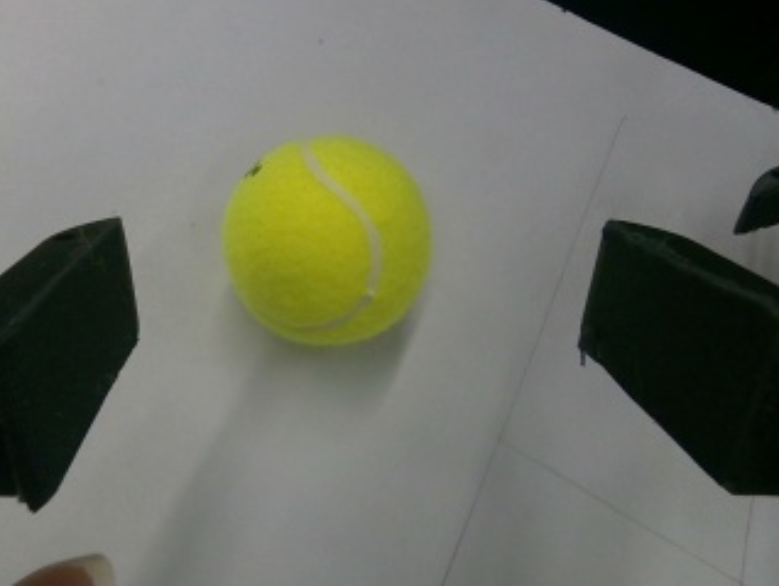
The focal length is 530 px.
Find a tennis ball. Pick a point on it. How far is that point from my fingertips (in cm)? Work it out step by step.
Where the fingertips would meet: pixel (349, 269), depth ≈ 10.8 cm
Tennis ball: pixel (327, 224), depth ≈ 14.1 cm
Forward = object depth − fingertip depth = 14.1 − 10.8 = 3.3 cm
Right of the fingertips ≈ -0.4 cm
Down from the fingertips ≈ -1.3 cm
Total distance = √(forward² + right² + down²) = √(3.3² + (-0.4)² + (-1.3)²) = 3.6 cm
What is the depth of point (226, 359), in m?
0.19
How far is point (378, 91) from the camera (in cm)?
25.3
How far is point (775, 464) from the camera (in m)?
0.07
